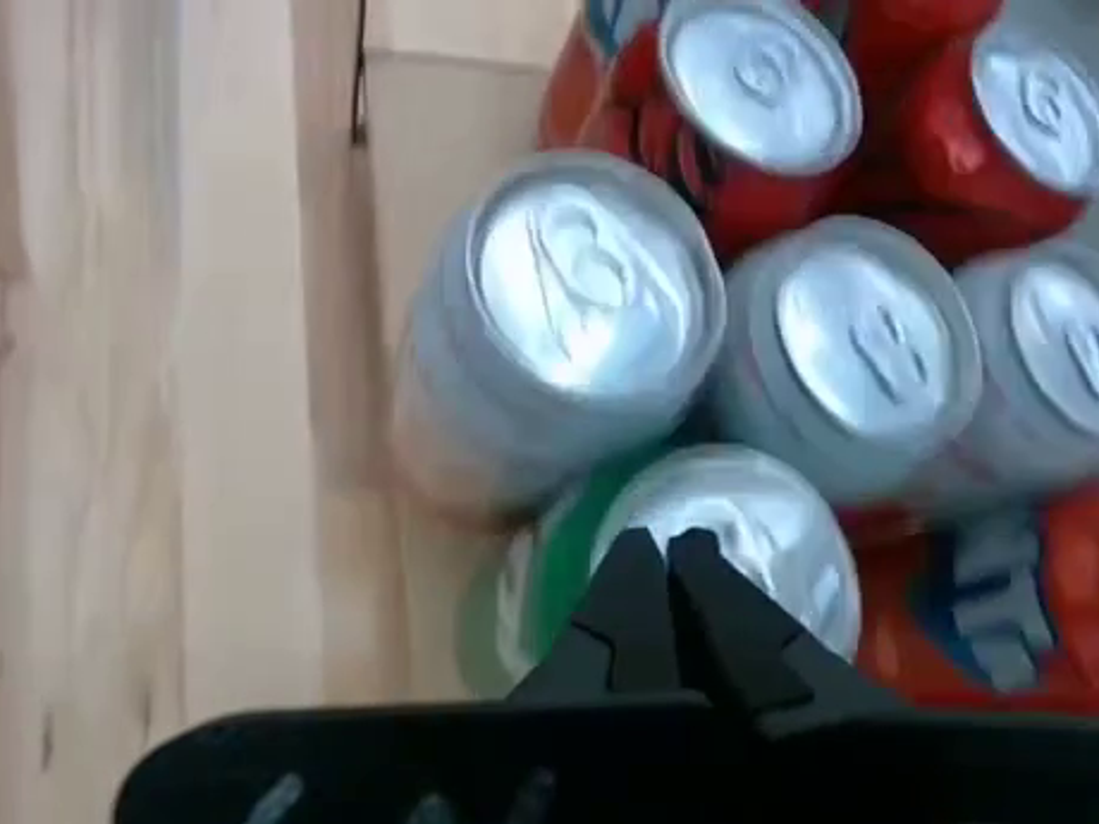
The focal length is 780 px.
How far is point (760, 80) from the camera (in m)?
0.184
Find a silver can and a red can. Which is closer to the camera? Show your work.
Silver can: pixel (1076, 404), depth ≈ 19.3 cm
Red can: pixel (985, 170), depth ≈ 21.4 cm
Comparison: 19.3 < 21.4
Closer: silver can
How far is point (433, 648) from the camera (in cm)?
23.9
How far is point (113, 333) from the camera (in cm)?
27.2
